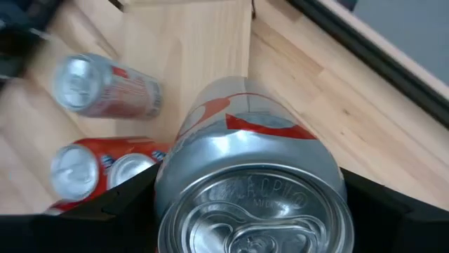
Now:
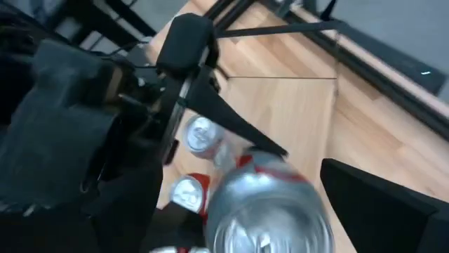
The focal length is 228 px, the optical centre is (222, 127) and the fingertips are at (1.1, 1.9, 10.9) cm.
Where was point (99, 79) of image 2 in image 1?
out of view
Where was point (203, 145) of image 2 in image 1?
[86, 98]
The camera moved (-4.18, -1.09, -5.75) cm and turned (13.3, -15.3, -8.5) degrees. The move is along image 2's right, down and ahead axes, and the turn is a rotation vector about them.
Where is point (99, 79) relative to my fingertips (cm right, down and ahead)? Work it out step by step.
In image 1: out of view, so can't triangulate
Depth ≈ 9.8 cm
Right of the camera = (x − centre x) × depth / focal length = (99 − 222) × 9.8 / 228 = -5.3 cm
Down from the camera = (y − centre y) × depth / focal length = (79 − 127) × 9.8 / 228 = -2.1 cm
From the fingertips = (right, down, depth) − fingertips = (-5.3, -2.1, 9.8) − (1.1, 1.9, 10.9) = (-6.4, -4.0, -1.1) cm
Between the fingers? no
